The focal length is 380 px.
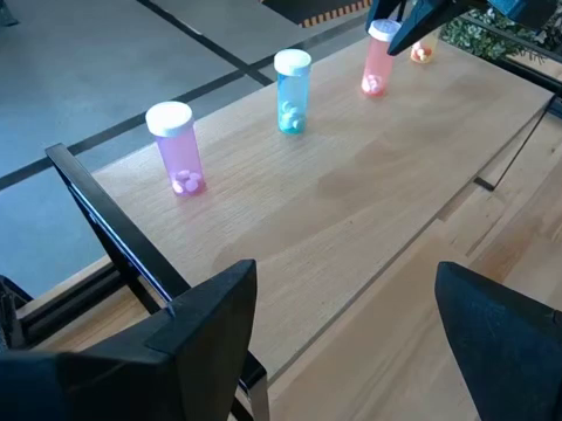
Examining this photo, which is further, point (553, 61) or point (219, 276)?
point (553, 61)

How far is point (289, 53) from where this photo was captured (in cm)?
27.9

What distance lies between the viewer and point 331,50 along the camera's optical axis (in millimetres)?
2392

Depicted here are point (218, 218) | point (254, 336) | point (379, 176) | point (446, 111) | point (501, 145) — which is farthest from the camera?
point (446, 111)

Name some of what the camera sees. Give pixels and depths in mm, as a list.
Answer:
- pink bottle (177, 147): 242 mm
- blue bottle (292, 90): 290 mm

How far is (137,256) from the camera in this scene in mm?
204

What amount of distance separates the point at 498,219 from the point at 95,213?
43.0cm

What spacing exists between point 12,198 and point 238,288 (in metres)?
1.826

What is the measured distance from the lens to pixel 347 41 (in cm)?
247.6

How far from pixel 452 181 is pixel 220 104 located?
186.8cm

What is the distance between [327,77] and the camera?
0.367 metres

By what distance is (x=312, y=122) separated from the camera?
0.324m

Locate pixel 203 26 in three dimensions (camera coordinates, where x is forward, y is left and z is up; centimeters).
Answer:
(258.0, 51.1, 122.6)

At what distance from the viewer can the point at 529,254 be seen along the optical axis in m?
0.408

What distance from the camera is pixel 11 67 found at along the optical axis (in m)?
2.188

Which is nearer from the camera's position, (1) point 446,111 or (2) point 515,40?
(1) point 446,111

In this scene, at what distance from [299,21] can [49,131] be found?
5.634 ft

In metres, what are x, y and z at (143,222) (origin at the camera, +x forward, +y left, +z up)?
(0.258, 0.089, -0.008)
